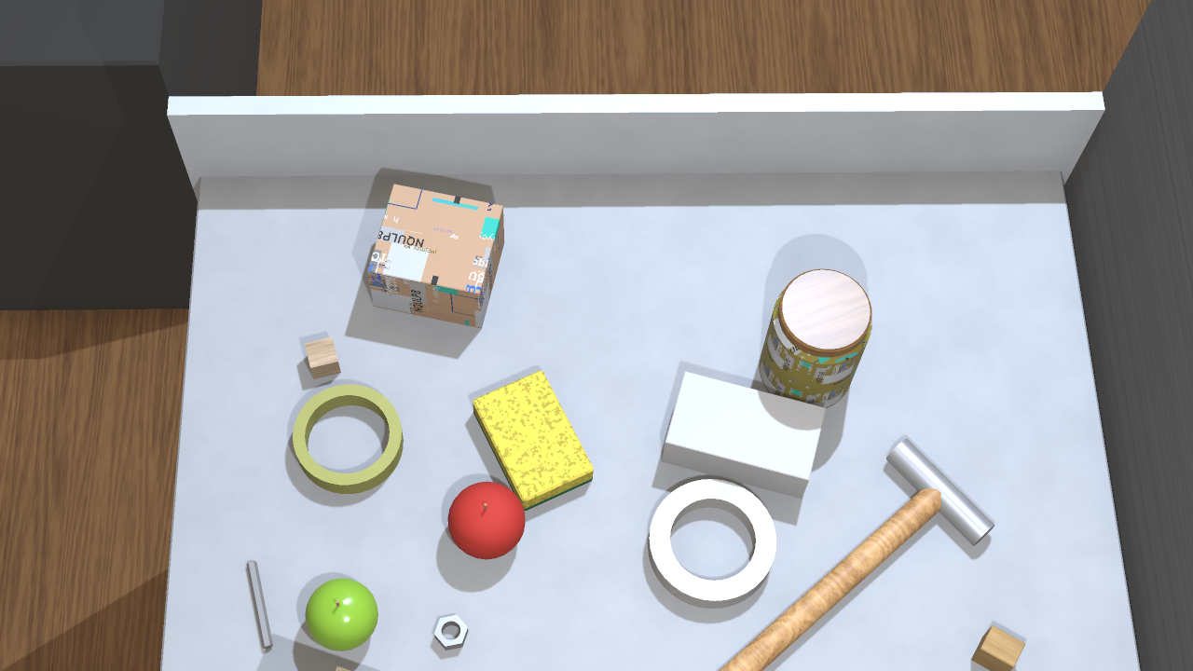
the box at (436,255) to the nut at (445,623) straight line: 0.33 metres
range the point at (498,82) to the jar at (815,337): 1.46 metres
the point at (489,526) range from camera: 1.52 metres
the jar at (815,337) z-depth: 1.53 metres
the nut at (445,623) depth: 1.54 metres
the box at (436,255) depth estimate: 1.61 metres
the point at (750,293) camera range: 1.69 metres
depth at the point at (498,82): 2.88 metres
